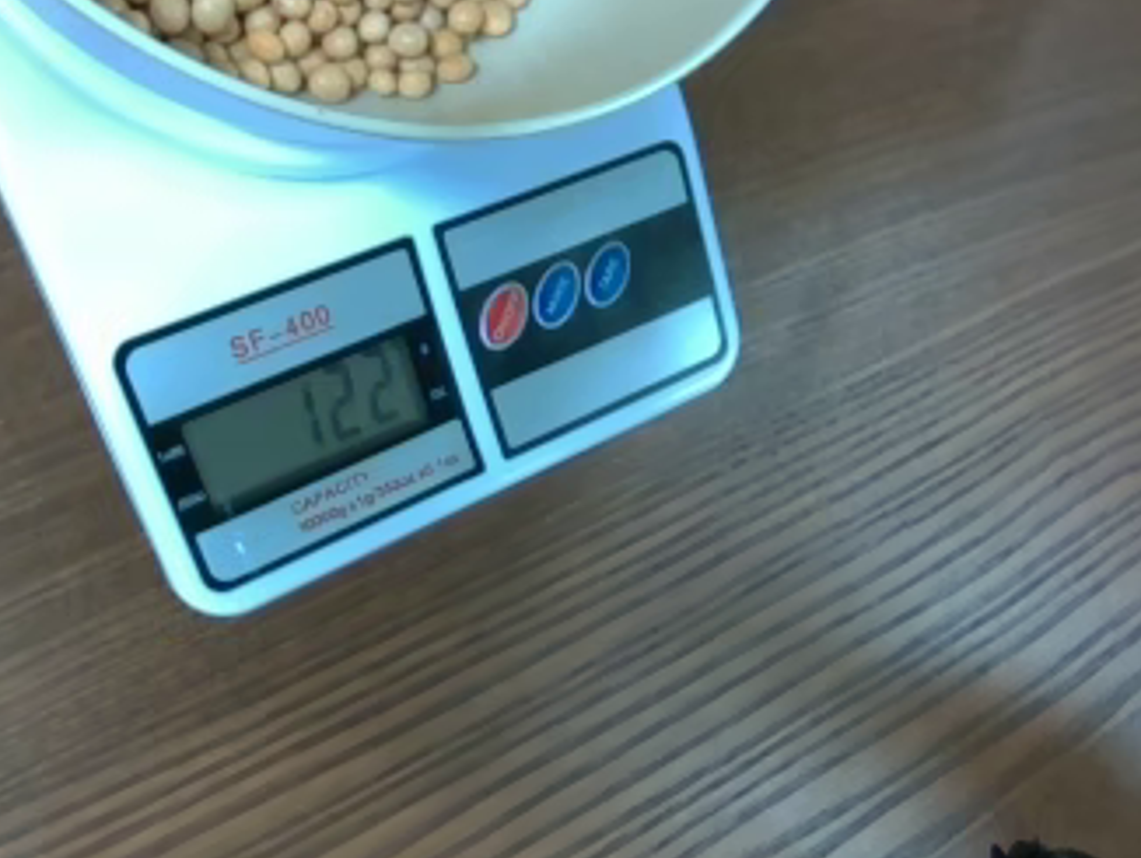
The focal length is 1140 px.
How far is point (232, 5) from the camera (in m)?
0.195
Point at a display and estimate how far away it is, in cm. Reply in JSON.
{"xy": [316, 421], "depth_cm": 24.3}
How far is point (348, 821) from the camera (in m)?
0.270
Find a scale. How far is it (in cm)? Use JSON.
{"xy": [362, 337], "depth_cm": 24.3}
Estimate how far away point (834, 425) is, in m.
0.322
